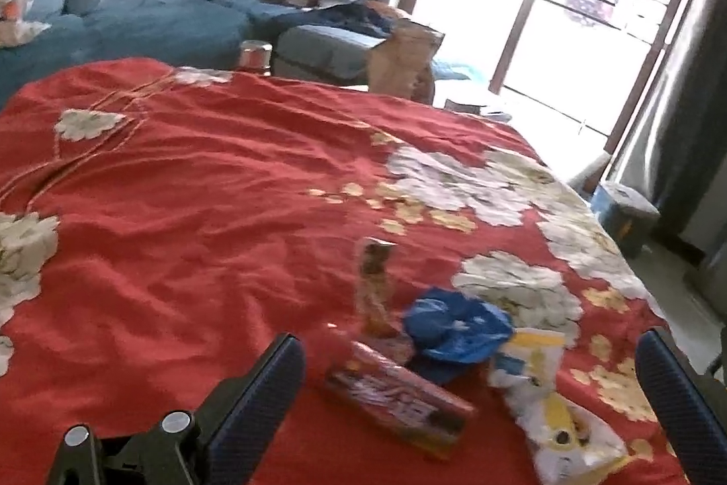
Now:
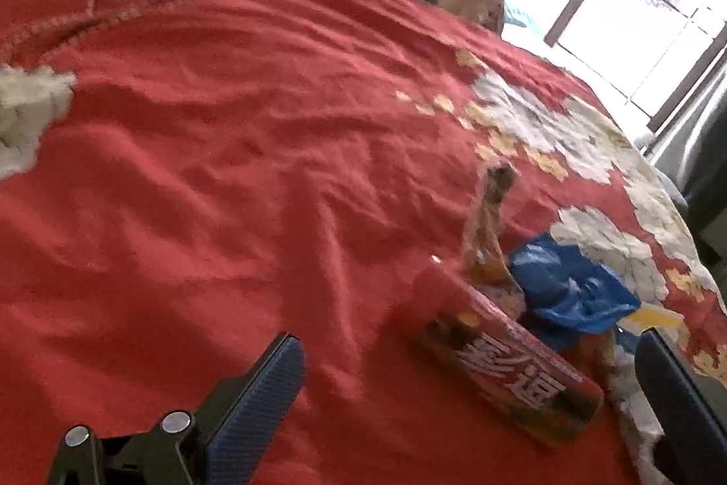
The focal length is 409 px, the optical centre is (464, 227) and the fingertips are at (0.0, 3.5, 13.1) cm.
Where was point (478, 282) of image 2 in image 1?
[370, 337]
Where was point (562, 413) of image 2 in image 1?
[438, 429]
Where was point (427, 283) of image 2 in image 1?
[322, 344]
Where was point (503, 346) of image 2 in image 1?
[381, 382]
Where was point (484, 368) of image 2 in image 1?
[371, 400]
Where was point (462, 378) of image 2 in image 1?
[357, 410]
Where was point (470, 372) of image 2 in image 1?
[362, 405]
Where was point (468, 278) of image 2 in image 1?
[363, 334]
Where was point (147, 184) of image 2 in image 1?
[124, 299]
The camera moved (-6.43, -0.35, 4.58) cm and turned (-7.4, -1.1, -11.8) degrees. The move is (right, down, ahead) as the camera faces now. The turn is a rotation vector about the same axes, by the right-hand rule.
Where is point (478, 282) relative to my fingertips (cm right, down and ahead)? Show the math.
Same point in image 1: (370, 337)
Lens distortion: small
Corrected for the turn = (370, 337) rotated by (7.4, 1.1, 11.8) degrees = (366, 262)
Parallax in x = 366 - 478 = -112 px
Pixels from centre = 366 - 464 = -98 px
Depth = (focal length × move right - pixels from centre × move ahead) / parallax = (409 × (-6.43) - (-98) × 4.58) / (-112) = (-2629.87 - (-448.84)) / (-112) = -2181.03 / (-112) = 19.5 cm
Right of the camera = (x - centre x) × depth / focal length = (478 - 464) × 19.5 / 409 = 0.7 cm
Down from the camera = (y - centre y) × depth / focal length = (282 - 227) × 19.5 / 409 = 2.6 cm
From the fingertips = (right, down, depth) - fingertips = (0.7, 2.6, 19.5) - (0.0, 3.5, 13.1) = (0.7, -0.9, 6.4) cm
Would the fingertips close on that exact spot? no
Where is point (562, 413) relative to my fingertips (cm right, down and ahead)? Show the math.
Same point in image 1: (438, 429)
Lens distortion: too large to triangulate
Depth by eye ≈ 14.3 cm
Right of the camera ≈ 3.8 cm
Down from the camera ≈ 7.2 cm
From the fingertips = (right, down, depth) - fingertips = (3.8, 7.2, 14.3) - (0.0, 3.5, 13.1) = (3.8, 3.7, 1.2) cm
Would the fingertips close on that exact spot? no
